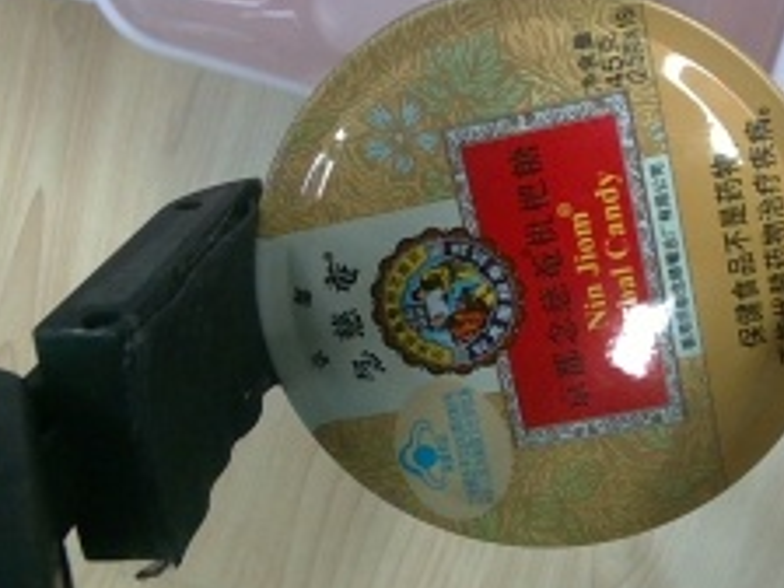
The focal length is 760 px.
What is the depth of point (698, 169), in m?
0.085
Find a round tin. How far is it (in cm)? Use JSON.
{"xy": [547, 250], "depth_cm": 8.7}
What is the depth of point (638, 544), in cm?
30.6
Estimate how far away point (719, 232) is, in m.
0.087
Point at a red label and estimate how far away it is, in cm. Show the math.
Location: (547, 176)
Opposite edges: (538, 132), (600, 416)
Size in the image = sqrt((600 - 538)**2 + (416 - 132)**2) = 291 px
True size ~ 3.5 cm
Distance from the camera = focal length * true size / size in the image = 760 * 3.5 / 291 = 9.1 cm
